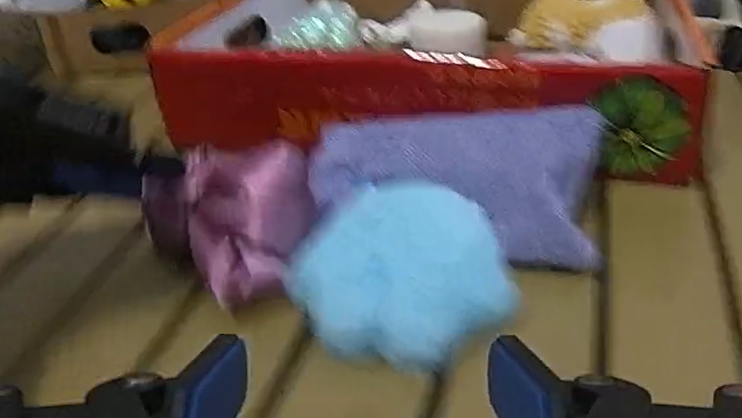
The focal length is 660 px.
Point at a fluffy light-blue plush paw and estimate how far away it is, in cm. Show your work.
Position in the image: (402, 272)
Edges: (317, 335), (488, 219)
Apparent size = √((488 - 317)² + (335 - 219)²) = 207 px
True size ≈ 8.2 cm
Depth = focal length · true size / apparent size = 660 · 8.2 / 207 = 26.1 cm
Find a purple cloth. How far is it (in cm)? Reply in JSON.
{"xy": [240, 211], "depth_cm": 28.0}
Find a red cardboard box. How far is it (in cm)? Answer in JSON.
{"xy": [221, 95], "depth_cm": 38.2}
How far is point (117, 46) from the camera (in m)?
0.566
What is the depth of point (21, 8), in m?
0.521
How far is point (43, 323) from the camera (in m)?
0.280
